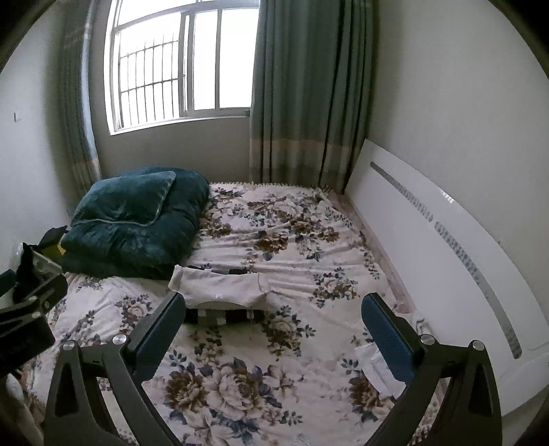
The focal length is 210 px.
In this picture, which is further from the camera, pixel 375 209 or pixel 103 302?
pixel 375 209

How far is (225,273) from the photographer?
2.686 ft

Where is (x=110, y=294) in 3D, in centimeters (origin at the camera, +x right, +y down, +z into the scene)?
(-72.6, 27.8, 72.1)

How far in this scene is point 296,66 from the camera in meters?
1.131

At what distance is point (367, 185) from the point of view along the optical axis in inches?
51.77

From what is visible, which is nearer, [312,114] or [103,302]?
[103,302]

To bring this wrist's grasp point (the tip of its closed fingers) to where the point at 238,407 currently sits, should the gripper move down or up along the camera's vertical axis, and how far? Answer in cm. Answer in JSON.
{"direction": "down", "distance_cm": 48.3}

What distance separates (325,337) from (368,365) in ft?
0.641

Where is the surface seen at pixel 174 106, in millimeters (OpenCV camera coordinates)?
(-883, -1146, 1533)

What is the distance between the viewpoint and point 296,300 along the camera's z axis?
803 millimetres

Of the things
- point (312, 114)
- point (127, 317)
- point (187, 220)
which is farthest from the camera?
point (312, 114)

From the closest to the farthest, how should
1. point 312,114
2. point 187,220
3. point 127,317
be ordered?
point 127,317 → point 187,220 → point 312,114

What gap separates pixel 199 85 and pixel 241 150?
0.711 m

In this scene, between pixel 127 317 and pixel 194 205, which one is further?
pixel 194 205

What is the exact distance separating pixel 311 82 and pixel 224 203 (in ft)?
3.485

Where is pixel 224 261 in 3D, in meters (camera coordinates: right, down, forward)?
(-0.213, 0.128, 0.933)

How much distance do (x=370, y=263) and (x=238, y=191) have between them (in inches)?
37.81

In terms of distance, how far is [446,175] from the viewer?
0.674 meters

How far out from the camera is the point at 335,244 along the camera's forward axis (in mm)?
1056

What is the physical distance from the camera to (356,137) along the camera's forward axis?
1425 mm

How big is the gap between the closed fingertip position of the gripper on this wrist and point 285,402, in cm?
60.2

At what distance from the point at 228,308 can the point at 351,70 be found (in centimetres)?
165.0

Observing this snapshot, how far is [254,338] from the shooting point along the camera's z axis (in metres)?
0.675

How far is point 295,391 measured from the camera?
52.2 cm

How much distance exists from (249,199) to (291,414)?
1.187 m

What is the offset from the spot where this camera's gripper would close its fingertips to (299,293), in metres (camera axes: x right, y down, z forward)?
(0.110, 0.207, 0.700)

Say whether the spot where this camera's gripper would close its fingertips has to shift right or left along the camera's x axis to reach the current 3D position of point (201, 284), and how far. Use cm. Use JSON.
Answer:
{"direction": "left", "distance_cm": 24.7}
